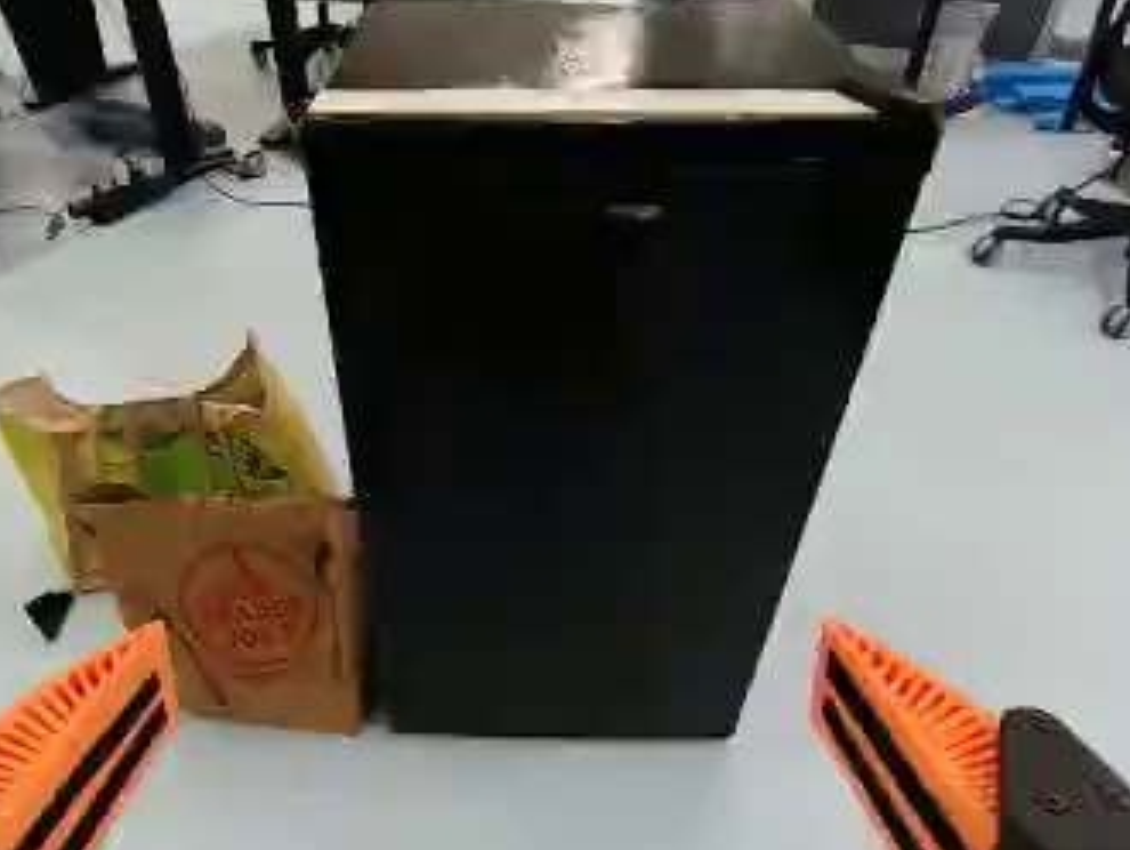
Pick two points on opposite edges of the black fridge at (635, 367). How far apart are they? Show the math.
Physical size ≈ 43.9 cm
Edges: (338, 365), (858, 370)
Apparent size = √((858 - 338)² + (370 - 365)²) = 520 px
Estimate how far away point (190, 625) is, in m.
1.03
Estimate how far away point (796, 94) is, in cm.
61.5
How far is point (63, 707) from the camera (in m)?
0.14
